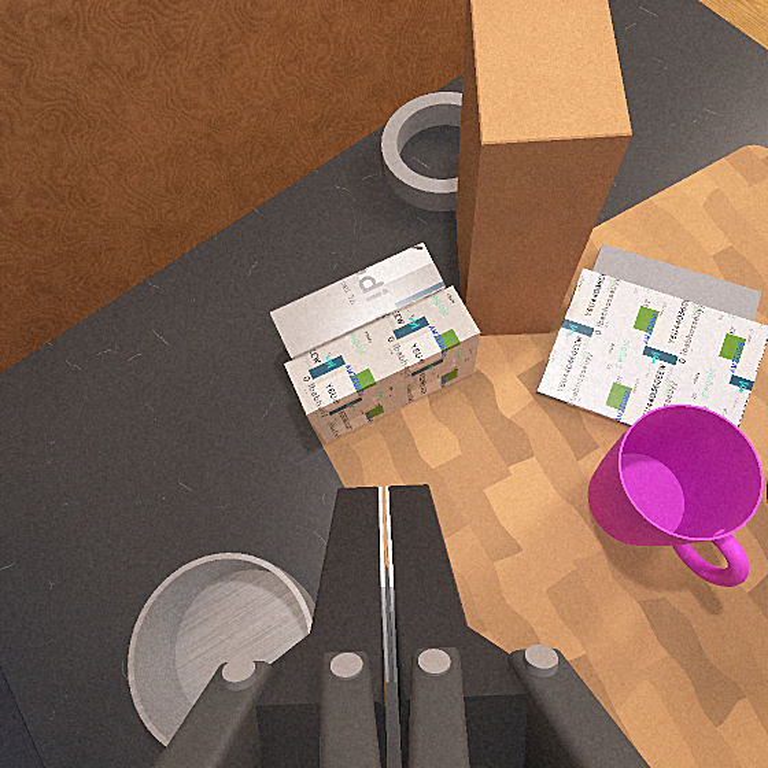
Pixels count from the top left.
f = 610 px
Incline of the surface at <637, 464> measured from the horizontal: 0 deg
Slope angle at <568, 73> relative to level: 0 deg
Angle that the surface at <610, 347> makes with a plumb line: 80 deg
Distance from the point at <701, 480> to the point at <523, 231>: 19.3 cm
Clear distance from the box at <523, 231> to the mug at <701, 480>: 9.4 cm
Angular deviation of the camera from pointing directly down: 20 deg
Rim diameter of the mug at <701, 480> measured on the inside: 7.0 cm
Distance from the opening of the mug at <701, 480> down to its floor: 8.9 cm
